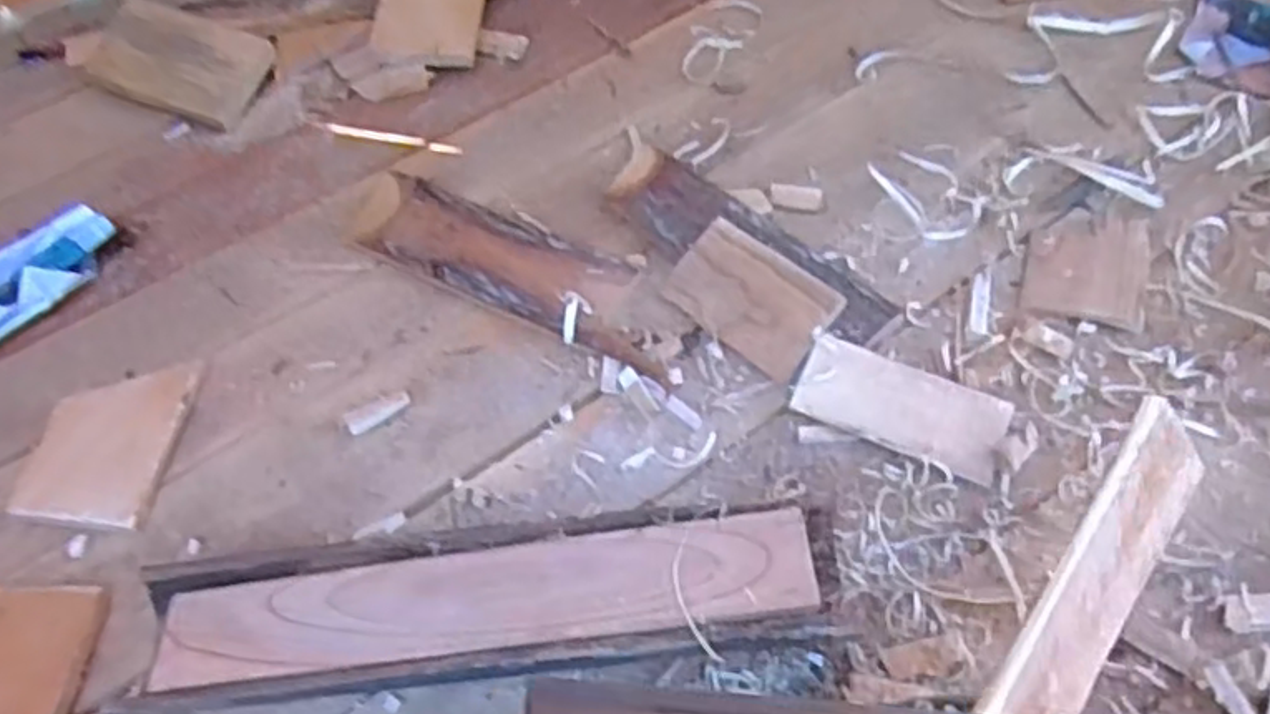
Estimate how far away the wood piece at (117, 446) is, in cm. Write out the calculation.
Endpoints: (7, 512), (203, 366)
True size ~ 17.4 cm
Apparent size = sqrt((203 - 7)**2 + (512 - 366)**2) = 244 px
Focal length ~ 990 px
Distance from the camera = focal length * true size / apparent size = 990 * 17.4 / 244 = 70.6 cm
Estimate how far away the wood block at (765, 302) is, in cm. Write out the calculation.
Endpoints: (684, 253), (813, 343)
True size ~ 11.5 cm
Apparent size = sqrt((813 - 684)**2 + (343 - 253)**2) = 157 px
Distance from the camera = focal length * true size / apparent size = 990 * 11.5 / 157 = 72.5 cm
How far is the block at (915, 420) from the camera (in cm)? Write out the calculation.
Endpoints: (800, 372), (1003, 448)
True size ~ 14.6 cm
Apparent size = sqrt((1003 - 800)**2 + (448 - 372)**2) = 217 px
Distance from the camera = focal length * true size / apparent size = 990 * 14.6 / 217 = 66.6 cm
